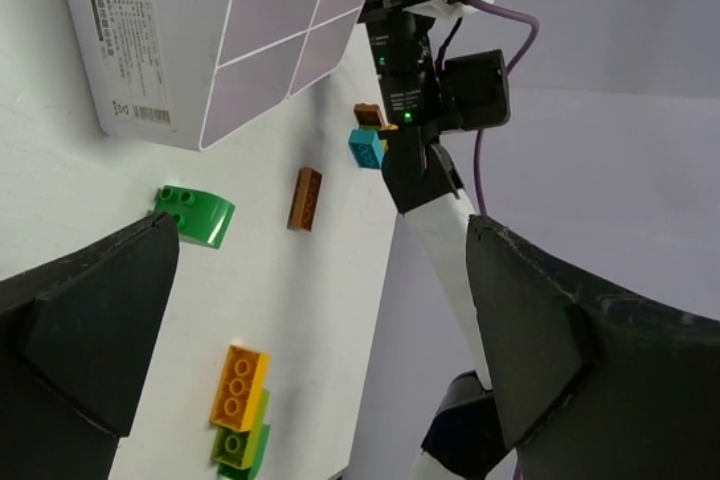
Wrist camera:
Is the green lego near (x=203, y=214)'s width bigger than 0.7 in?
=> yes
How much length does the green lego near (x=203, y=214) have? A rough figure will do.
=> 2 in
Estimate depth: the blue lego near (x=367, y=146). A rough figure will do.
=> 26 in
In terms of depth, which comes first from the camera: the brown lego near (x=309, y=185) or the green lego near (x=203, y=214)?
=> the green lego
